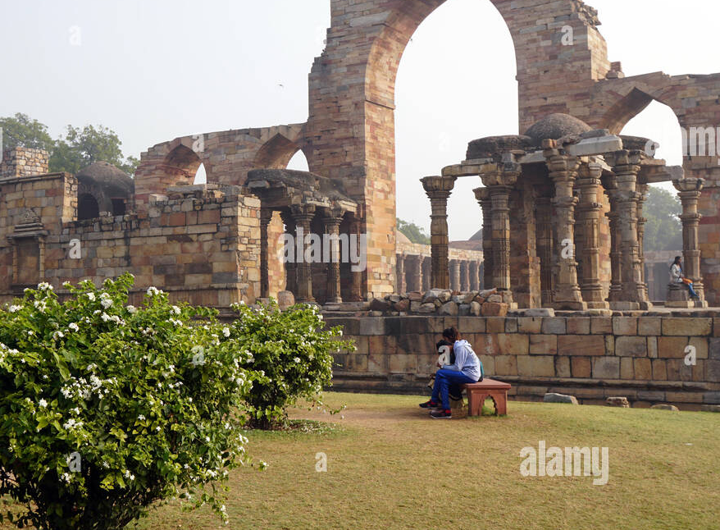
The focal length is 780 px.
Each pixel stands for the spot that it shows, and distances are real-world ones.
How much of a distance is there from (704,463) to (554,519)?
6.72ft

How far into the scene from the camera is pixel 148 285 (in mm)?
14304

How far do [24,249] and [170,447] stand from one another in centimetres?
1367

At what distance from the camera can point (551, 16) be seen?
60.5ft

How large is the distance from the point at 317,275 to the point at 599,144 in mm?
9964

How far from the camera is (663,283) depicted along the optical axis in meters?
37.4

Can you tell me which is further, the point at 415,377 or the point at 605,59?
the point at 605,59

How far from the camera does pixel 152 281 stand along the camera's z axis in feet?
46.6

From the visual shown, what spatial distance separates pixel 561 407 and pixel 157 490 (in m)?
6.22

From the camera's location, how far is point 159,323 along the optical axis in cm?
358

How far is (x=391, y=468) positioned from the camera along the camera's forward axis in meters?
5.49

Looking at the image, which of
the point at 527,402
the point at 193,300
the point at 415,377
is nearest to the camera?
the point at 527,402

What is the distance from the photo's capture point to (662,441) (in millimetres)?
6570

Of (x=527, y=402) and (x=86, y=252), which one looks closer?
(x=527, y=402)

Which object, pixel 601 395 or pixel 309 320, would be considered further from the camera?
pixel 601 395

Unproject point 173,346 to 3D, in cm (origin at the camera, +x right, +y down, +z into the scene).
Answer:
(-84, 37, 347)

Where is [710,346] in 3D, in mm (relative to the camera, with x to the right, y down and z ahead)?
(4195, 983, 9543)

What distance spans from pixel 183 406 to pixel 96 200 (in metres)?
21.0

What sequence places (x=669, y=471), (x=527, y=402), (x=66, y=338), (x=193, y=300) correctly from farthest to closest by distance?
1. (x=193, y=300)
2. (x=527, y=402)
3. (x=669, y=471)
4. (x=66, y=338)

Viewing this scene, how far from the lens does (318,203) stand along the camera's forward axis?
1834 cm

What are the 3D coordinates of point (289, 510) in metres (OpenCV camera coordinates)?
(-0.41, 1.41, 4.41)

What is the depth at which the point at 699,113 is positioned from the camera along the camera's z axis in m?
17.6

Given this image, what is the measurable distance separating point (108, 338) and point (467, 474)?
2864mm
